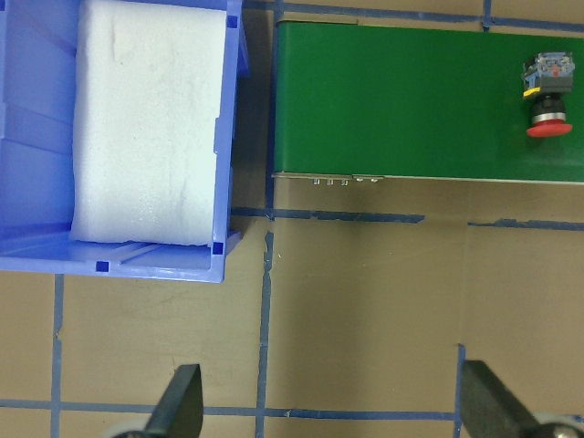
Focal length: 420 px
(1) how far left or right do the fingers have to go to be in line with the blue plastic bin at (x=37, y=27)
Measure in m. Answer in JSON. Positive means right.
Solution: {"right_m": -0.250}
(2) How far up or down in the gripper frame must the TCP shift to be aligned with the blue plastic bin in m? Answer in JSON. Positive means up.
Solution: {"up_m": 0.207}
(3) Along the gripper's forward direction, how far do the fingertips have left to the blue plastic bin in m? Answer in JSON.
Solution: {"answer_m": 0.249}
